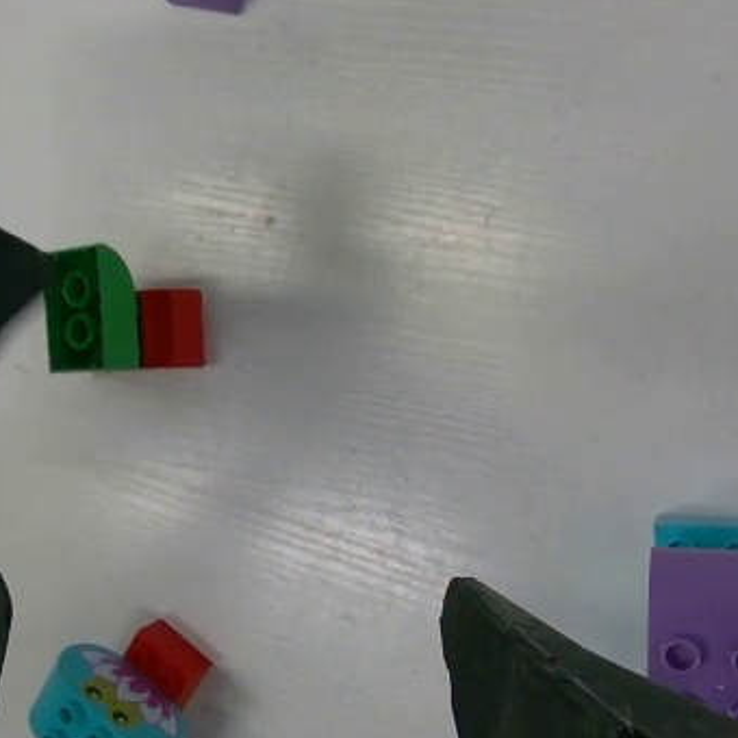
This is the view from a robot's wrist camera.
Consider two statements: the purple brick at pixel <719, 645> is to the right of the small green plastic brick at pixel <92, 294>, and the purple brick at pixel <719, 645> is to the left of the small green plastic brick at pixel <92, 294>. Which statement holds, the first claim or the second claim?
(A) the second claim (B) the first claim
(B) the first claim
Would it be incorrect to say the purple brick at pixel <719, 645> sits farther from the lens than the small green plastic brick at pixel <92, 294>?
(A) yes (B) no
(A) yes
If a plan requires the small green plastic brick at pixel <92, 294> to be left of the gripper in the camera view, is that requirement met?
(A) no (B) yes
(B) yes
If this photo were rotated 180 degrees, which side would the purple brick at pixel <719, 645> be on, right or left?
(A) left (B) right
(A) left
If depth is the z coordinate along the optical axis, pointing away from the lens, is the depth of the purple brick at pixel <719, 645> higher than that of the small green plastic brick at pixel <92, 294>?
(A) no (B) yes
(A) no
